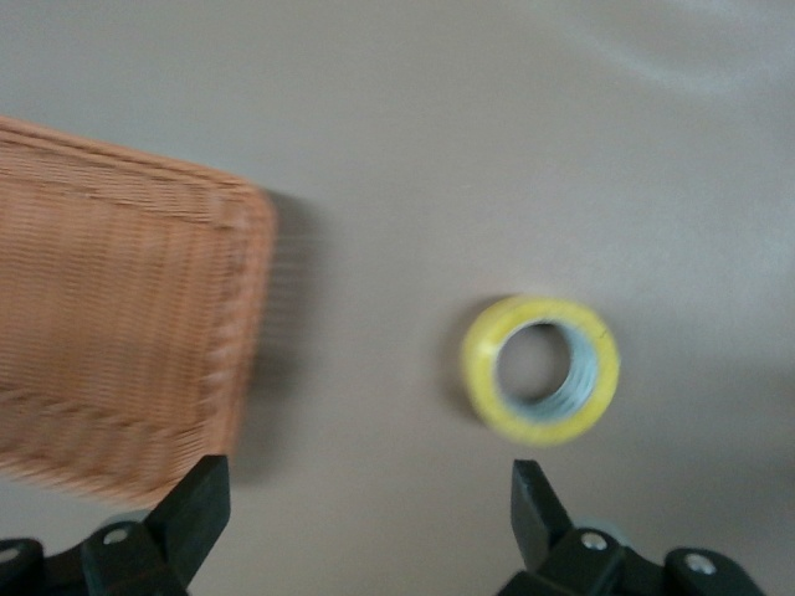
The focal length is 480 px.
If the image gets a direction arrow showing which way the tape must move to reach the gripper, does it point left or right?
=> left
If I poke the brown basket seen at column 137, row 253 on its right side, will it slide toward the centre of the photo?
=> no
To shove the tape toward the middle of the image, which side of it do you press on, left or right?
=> right
